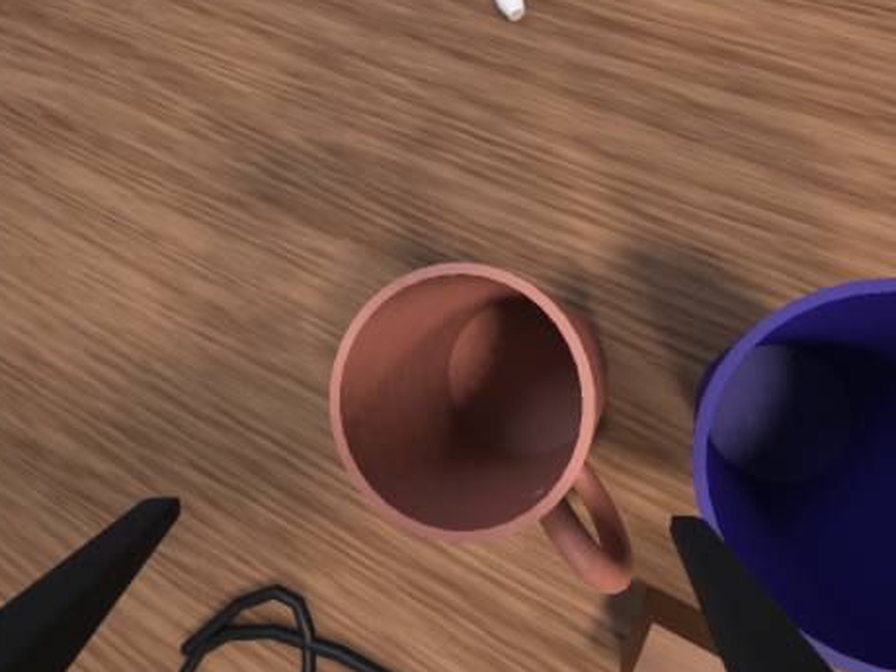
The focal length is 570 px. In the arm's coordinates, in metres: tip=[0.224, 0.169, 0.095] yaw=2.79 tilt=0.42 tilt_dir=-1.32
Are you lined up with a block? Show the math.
Block: at (674, 671)
Going straight down, the gripper lands at: (528, 424)
Error right in the image ≈ 0.059 m
Error up in the image ≈ -0.075 m
Image right, in the arm's axes = (cos(yaw), sin(yaw)) = (cos(2.79), sin(2.79)) = (-0.939, 0.344)
Image up, in the arm's axes = (-sin(yaw), cos(yaw)) = (-0.344, -0.939)
Move = error right * image right + error up * image up = 0.059 * (-0.939, 0.344) + (-0.075) * (-0.344, -0.939) = (-0.030, 0.091) m
New position = tip + move = (0.224, 0.169) + (-0.030, 0.091) = (0.194, 0.260) m
Distance to move = sqrt((-0.030)^2 + 0.091^2) = 0.096 m
Lined up (within 0.02 m)? 0.096 >= 0.02, so no
